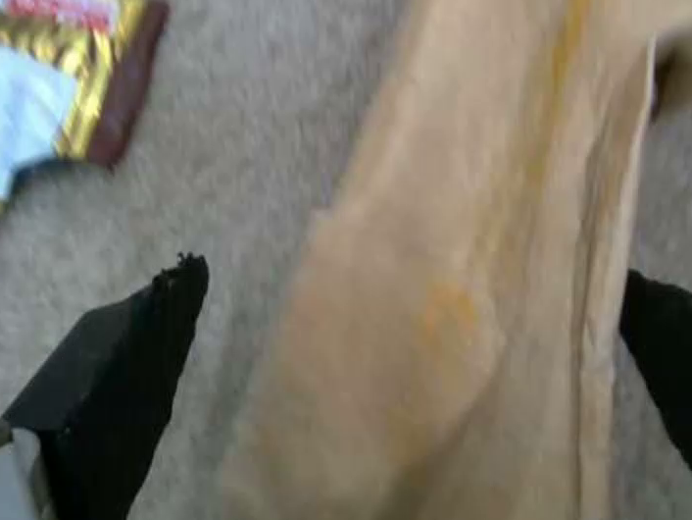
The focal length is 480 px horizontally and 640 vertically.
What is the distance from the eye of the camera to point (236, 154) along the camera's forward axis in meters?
0.156

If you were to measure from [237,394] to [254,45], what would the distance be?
88 millimetres

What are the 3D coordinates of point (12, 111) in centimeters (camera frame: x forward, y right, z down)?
(16.5, -11.3, -3.8)

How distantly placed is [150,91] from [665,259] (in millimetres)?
169

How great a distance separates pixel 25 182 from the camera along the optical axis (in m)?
0.161

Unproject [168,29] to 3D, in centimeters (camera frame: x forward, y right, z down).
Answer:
(16.8, -6.2, -6.0)

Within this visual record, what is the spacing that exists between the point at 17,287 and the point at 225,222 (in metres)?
0.068

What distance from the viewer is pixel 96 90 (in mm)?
157

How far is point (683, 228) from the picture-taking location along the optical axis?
5.48 inches

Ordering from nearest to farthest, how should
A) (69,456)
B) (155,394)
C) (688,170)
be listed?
1. (69,456)
2. (155,394)
3. (688,170)

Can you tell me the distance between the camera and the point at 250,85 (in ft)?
0.527

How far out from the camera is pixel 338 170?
5.96 inches

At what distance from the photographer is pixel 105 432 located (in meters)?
0.078

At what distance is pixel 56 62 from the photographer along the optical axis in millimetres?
161

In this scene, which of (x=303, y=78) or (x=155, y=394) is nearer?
(x=155, y=394)

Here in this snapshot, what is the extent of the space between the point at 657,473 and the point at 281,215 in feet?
0.396

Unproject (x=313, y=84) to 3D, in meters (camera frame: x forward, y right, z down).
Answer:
(0.159, -0.011, -0.043)

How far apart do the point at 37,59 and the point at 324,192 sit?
10.2 centimetres

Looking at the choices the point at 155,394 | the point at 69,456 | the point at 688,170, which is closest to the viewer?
the point at 69,456

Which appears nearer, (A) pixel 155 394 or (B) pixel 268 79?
(A) pixel 155 394

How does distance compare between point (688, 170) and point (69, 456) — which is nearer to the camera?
point (69, 456)

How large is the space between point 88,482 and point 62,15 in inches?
5.60

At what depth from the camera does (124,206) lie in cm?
15.6
